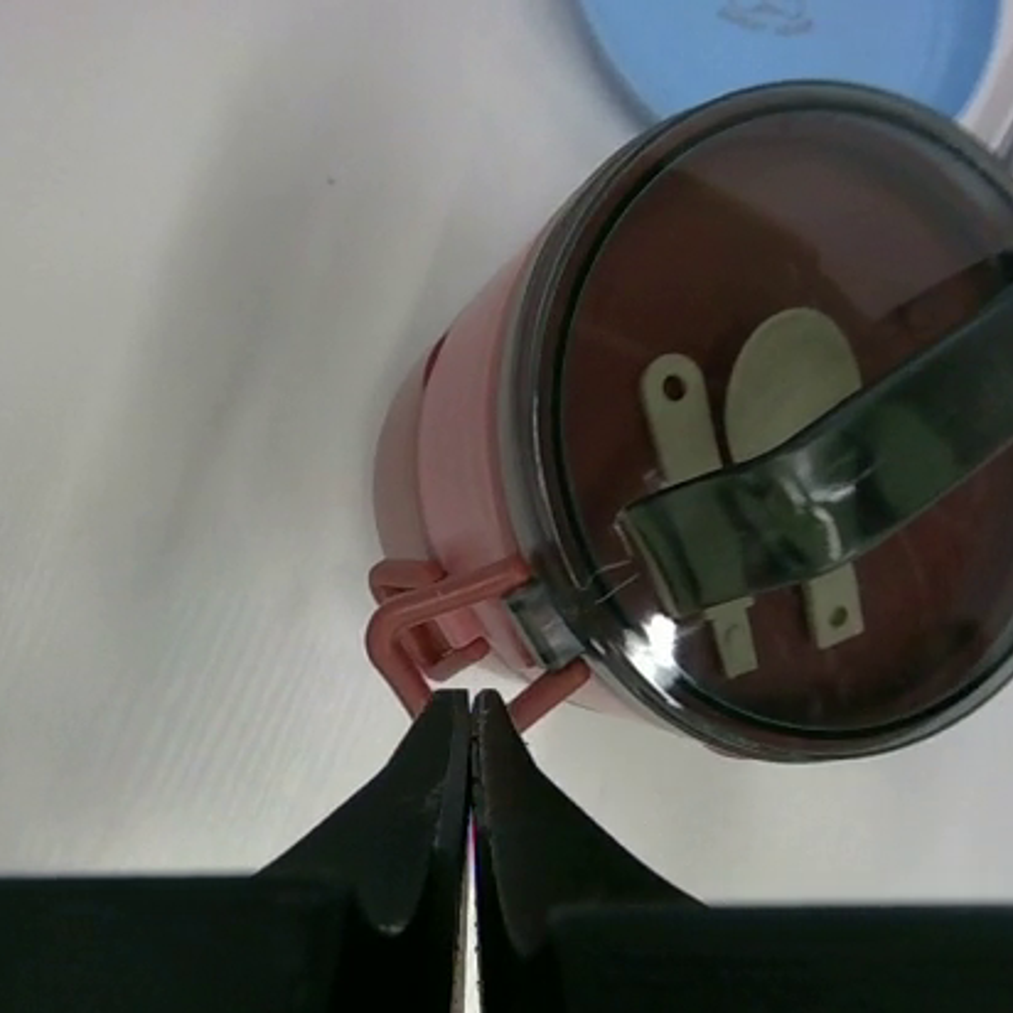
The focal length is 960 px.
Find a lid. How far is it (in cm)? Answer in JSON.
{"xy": [871, 579], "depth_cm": 21.4}
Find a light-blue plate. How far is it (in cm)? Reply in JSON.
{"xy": [679, 55], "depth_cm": 38.1}
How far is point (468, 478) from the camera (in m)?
0.212
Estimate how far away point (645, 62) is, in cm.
37.7
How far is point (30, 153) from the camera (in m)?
0.323
